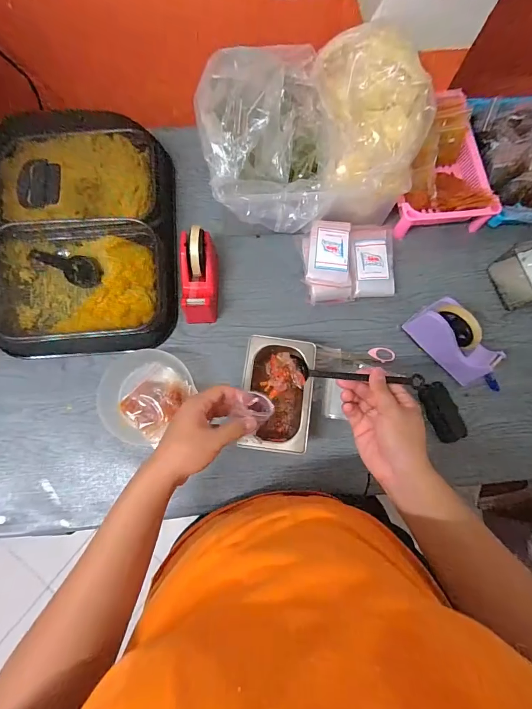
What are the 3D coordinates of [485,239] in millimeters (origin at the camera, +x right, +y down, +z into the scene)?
(471, -248, 762)

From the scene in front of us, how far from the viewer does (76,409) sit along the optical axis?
2.062 ft

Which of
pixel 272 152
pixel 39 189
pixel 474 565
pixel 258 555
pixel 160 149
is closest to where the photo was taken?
pixel 258 555

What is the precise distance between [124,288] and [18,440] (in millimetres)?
321

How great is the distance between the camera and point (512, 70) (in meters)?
0.79

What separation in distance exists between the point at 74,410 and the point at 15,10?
81.8 cm

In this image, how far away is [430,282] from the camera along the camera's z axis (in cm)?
76.4

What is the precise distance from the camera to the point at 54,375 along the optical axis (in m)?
0.65

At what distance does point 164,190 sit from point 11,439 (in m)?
0.54

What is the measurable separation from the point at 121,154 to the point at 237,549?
0.71m

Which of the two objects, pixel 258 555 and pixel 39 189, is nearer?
pixel 258 555

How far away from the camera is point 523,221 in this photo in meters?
0.72

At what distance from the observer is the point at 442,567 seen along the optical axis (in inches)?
14.44

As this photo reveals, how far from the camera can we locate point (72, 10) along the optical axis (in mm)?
769

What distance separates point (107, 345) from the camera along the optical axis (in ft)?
2.16

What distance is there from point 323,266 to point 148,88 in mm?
745

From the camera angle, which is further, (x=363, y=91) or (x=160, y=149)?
(x=160, y=149)

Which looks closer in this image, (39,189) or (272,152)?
(39,189)

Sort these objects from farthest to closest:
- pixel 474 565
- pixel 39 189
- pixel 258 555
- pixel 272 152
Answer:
pixel 272 152, pixel 39 189, pixel 474 565, pixel 258 555

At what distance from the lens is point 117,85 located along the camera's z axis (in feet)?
2.98

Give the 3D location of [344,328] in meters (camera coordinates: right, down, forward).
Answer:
(0.156, -0.052, 0.701)

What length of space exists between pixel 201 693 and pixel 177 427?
26.6 centimetres

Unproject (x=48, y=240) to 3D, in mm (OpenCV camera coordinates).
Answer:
(-409, -215, 667)
